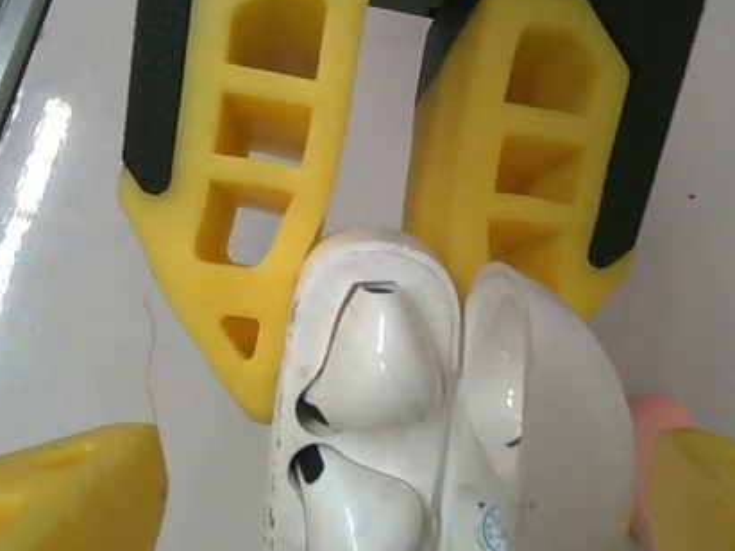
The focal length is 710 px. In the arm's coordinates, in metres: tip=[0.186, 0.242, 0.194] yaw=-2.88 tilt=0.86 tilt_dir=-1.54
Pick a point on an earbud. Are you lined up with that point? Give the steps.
Earbud: at (362, 512)
Spot straight below the gripper: (407, 458)
Error right in the picture ≈ -0.009 m
Error up in the picture ≈ -0.006 m
Picture right, in the arm's axes = (cos(yaw), sin(yaw)) = (cos(-2.88), sin(-2.88)) = (-0.966, -0.259)
Picture up, in the arm's axes = (-sin(yaw), cos(yaw)) = (0.259, -0.966)
Move = error right · picture right + error up · picture up = -0.009 · (-0.966, -0.259) + (-0.006) · (0.259, -0.966) = (0.007, 0.008) m
New position = tip + move = (0.186, 0.242) + (0.007, 0.008) = (0.193, 0.250) m
Length of the move = √(0.007² + 0.008²) = 0.011 m
Lined up (within 0.02 m)? 0.011 < 0.02, so yes
